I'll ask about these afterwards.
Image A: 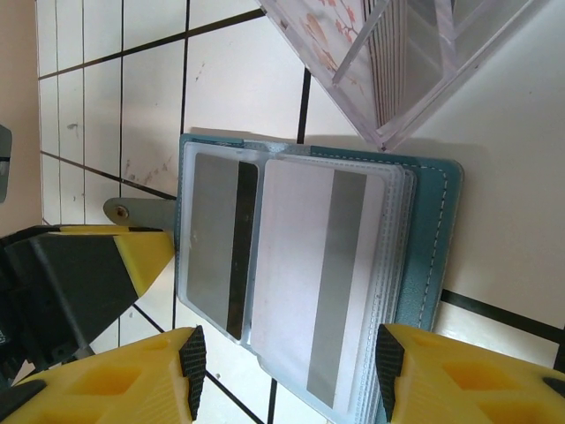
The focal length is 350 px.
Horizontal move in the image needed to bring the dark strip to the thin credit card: left.
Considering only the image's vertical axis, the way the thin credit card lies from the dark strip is up.
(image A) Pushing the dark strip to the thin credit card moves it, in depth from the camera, farther
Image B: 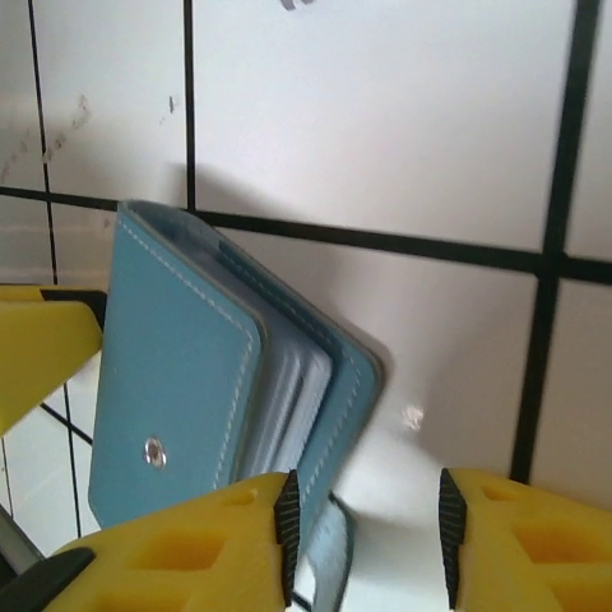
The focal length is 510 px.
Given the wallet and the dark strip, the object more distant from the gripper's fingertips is the dark strip.
